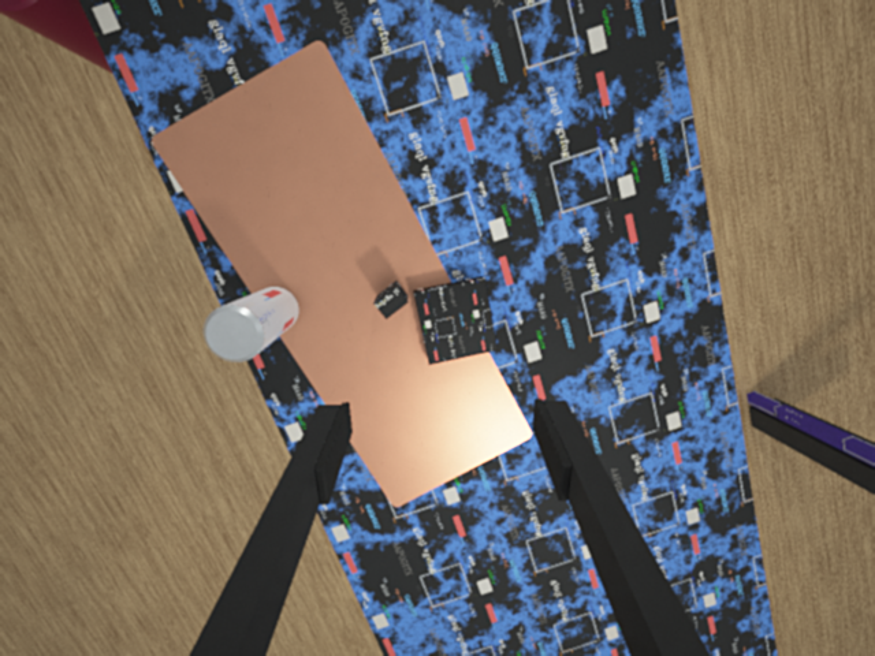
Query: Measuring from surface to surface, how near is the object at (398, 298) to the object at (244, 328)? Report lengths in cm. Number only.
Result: 9.4
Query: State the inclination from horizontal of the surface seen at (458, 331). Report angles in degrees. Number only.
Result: 0
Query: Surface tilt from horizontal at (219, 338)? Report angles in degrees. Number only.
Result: 0
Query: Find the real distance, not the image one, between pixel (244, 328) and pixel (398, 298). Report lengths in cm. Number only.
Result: 15.5
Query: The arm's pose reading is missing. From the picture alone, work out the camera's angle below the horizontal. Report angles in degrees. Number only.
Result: 76
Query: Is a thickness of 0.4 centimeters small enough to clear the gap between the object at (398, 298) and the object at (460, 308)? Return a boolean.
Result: True
